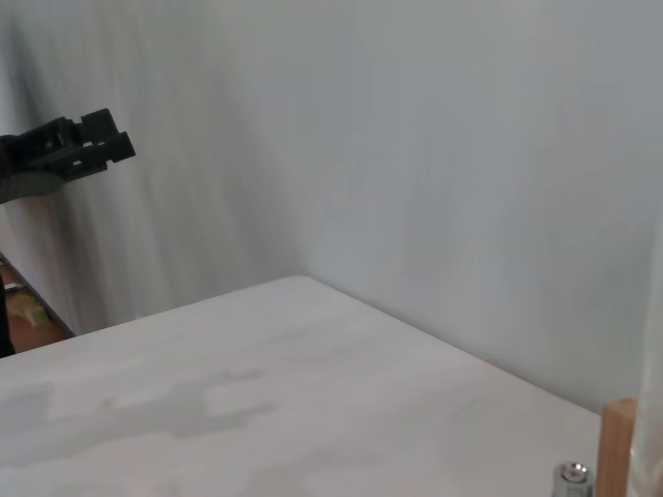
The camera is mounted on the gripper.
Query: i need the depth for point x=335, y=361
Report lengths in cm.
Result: about 62.9 cm
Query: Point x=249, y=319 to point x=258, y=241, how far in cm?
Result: about 21.0 cm
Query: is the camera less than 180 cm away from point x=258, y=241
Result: yes
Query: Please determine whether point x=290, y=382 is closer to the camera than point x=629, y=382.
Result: no
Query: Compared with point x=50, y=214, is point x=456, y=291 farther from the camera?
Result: no
